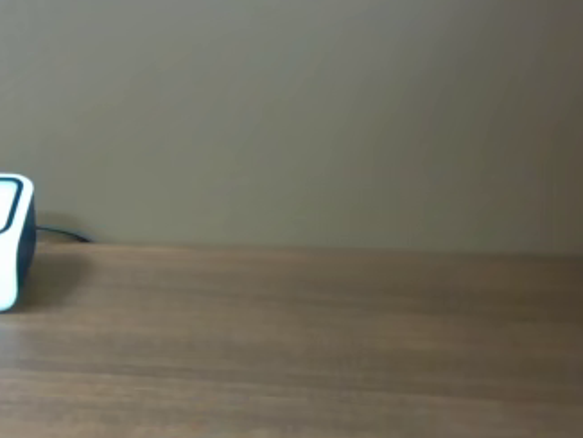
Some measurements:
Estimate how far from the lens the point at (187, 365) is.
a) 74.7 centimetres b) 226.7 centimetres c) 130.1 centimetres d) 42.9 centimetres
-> d)
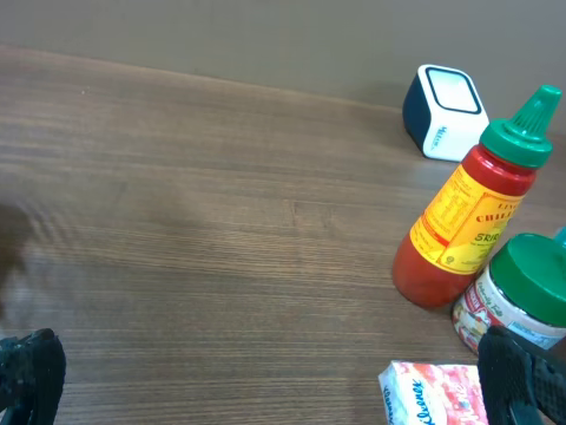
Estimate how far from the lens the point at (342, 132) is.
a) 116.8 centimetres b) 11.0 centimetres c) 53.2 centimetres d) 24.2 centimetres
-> c)
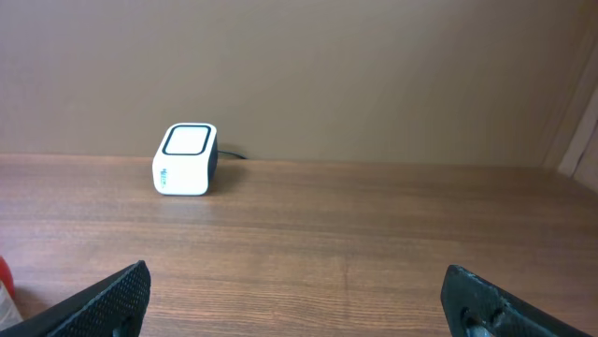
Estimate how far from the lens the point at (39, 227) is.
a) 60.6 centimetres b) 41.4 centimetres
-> b)
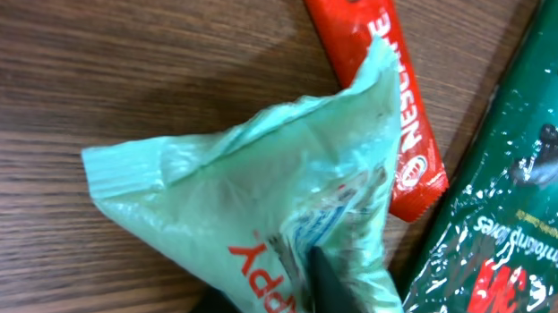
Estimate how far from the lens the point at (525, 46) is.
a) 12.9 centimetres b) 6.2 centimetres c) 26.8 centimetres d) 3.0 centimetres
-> a)
